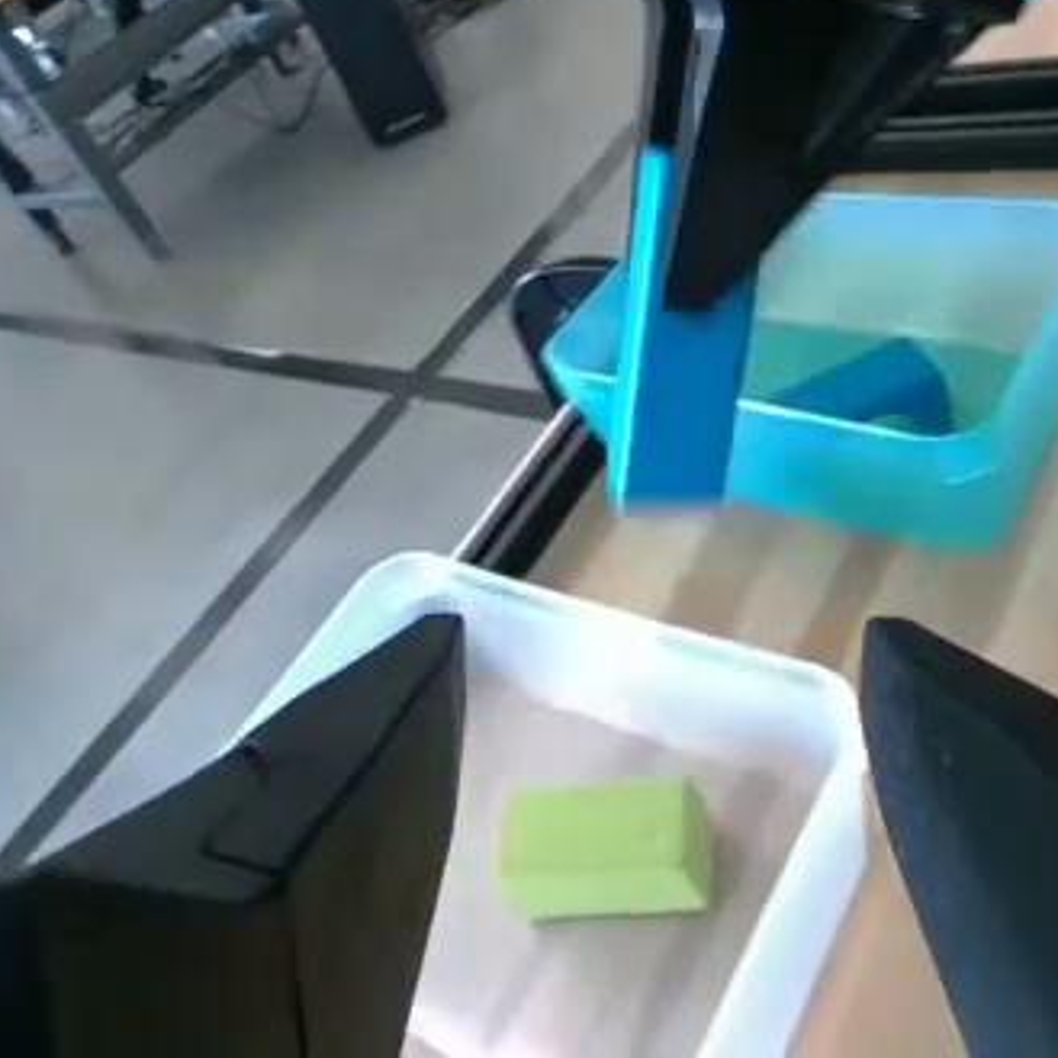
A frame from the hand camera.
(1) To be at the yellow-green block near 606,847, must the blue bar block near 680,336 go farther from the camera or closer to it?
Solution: farther
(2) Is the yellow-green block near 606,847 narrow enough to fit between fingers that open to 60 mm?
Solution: yep
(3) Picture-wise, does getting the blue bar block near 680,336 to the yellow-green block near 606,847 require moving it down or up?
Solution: down
